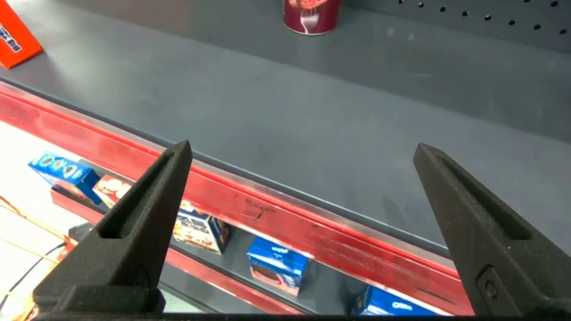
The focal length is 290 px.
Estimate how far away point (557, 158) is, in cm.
26.1
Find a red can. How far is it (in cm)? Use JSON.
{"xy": [310, 14], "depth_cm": 33.7}
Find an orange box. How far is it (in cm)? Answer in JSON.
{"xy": [20, 47], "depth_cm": 30.0}
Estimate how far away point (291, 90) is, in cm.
29.8
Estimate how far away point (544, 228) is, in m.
0.224
